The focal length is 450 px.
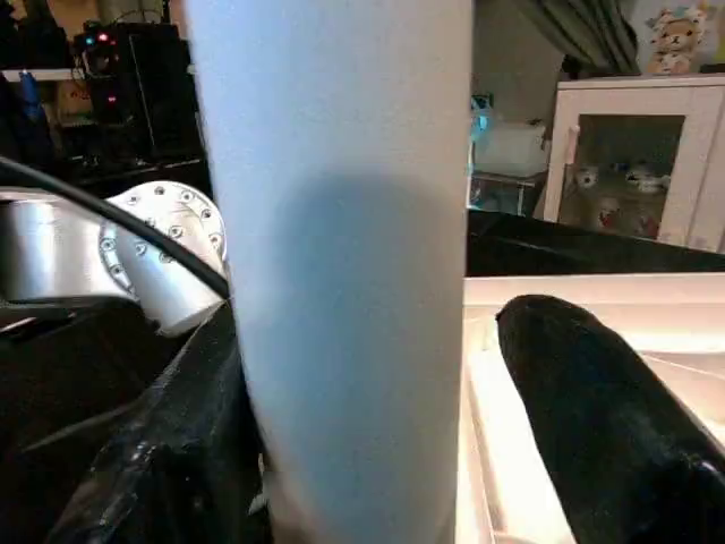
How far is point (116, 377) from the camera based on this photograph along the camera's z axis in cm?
38.5

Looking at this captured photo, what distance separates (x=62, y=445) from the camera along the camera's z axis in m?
0.320

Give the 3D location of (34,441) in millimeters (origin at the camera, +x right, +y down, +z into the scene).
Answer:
(-243, 122, 324)

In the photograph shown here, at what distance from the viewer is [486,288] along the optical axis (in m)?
0.459

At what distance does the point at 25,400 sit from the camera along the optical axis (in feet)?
1.187

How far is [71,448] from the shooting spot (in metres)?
0.318

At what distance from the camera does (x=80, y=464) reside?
30.5 cm

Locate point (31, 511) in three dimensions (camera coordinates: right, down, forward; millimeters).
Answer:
(-205, 145, 271)

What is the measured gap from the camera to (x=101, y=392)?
369mm

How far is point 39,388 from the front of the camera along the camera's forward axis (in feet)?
1.232
